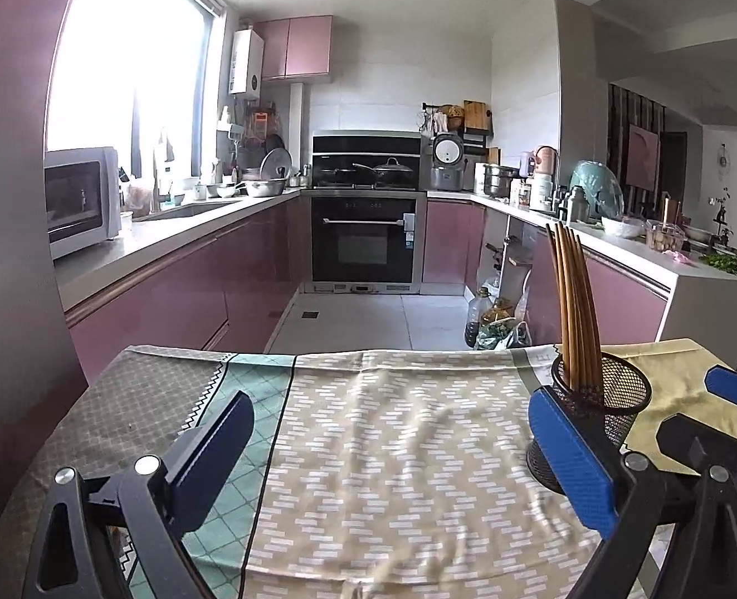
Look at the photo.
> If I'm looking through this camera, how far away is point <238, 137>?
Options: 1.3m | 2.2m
2.2m
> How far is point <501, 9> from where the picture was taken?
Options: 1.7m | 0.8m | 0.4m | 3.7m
1.7m
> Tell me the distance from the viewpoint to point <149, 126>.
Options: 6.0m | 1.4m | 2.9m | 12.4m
1.4m
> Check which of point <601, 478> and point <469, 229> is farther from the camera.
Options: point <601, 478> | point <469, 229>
point <469, 229>
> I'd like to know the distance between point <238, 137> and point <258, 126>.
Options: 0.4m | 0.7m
0.4m
